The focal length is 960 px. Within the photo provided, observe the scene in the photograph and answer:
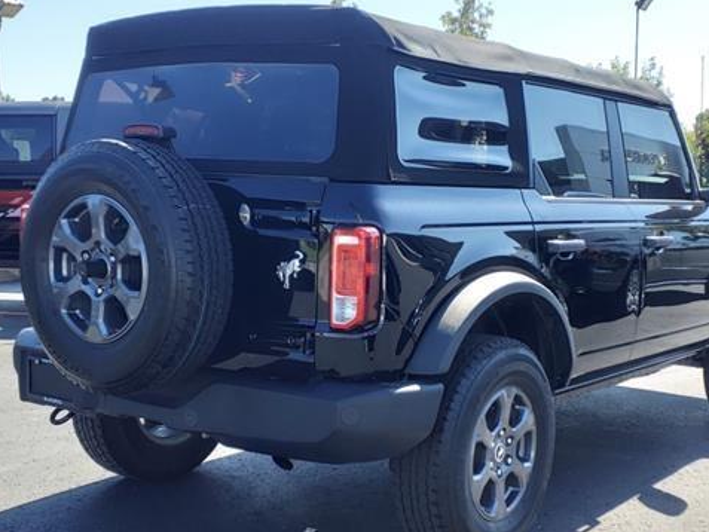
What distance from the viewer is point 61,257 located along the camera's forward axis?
132 inches

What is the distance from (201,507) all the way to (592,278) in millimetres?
2048

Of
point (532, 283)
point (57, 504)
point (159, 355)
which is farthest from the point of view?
point (57, 504)

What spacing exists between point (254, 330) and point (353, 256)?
467 millimetres

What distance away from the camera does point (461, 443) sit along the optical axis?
3.38 meters

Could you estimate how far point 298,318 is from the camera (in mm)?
3232

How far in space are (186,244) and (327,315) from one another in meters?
0.51

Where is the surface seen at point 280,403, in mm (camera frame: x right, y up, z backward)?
(-242, -449, -3122)

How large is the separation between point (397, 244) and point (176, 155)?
33.3 inches

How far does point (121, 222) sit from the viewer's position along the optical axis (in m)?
3.21

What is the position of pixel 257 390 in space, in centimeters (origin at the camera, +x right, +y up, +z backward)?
(-32, -41, -318)

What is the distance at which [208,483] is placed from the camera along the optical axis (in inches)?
185

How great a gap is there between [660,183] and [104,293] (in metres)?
3.13

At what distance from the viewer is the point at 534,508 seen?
12.5 feet

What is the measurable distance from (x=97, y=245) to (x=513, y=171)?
1.69 m

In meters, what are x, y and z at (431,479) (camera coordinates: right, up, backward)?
(0.27, -0.75, -3.33)

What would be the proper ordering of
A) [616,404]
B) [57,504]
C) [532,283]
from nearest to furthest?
[532,283]
[57,504]
[616,404]

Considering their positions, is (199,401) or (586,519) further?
(586,519)

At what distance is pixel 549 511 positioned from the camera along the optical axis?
13.9ft

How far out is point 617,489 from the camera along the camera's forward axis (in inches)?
177

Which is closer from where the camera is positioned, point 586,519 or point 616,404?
point 586,519

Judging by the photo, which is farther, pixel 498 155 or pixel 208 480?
pixel 208 480

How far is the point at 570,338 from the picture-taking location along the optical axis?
4.00 meters
